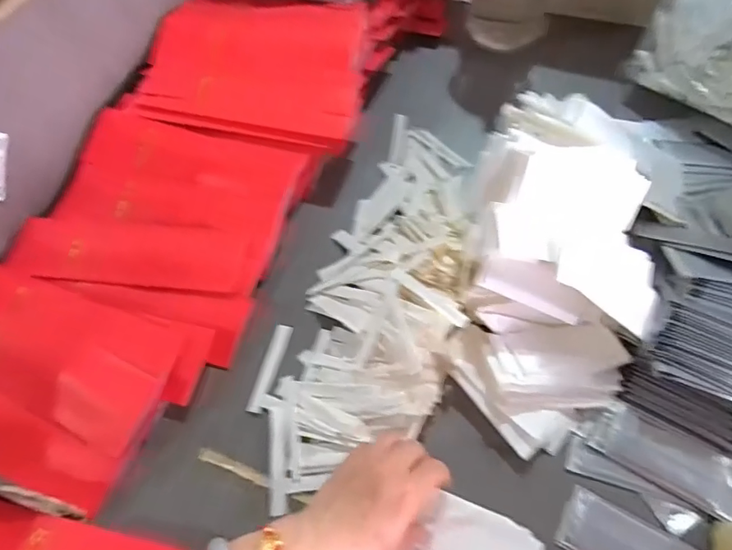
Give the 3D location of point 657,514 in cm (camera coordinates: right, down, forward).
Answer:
(24.2, 19.7, 41.7)

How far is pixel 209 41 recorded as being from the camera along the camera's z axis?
25.80 inches

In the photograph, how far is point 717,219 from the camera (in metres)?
0.523

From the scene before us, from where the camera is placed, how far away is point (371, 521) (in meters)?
0.344

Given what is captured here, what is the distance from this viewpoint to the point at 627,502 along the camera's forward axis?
0.427 metres

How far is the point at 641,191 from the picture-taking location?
442mm

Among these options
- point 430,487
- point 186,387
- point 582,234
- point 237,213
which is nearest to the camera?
point 430,487

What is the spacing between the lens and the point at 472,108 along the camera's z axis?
68.4 centimetres

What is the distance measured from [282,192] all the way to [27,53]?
0.312 meters

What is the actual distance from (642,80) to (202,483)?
0.683 m

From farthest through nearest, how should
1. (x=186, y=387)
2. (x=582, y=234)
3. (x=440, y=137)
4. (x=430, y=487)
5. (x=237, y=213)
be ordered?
(x=440, y=137)
(x=237, y=213)
(x=186, y=387)
(x=582, y=234)
(x=430, y=487)

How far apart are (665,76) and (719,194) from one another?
17.8 cm

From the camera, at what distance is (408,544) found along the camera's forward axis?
410mm

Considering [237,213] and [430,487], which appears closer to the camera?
[430,487]

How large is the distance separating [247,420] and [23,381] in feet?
0.696

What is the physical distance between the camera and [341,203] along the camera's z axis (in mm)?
615

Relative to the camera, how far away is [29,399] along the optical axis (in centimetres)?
48.8

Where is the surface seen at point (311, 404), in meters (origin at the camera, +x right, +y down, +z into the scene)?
(-0.049, 0.119, 0.476)

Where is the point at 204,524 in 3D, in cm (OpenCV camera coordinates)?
(-13.2, 20.6, 43.3)

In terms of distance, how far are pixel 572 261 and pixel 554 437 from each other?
0.158 meters

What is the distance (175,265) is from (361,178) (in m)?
0.238

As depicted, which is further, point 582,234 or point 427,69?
point 427,69
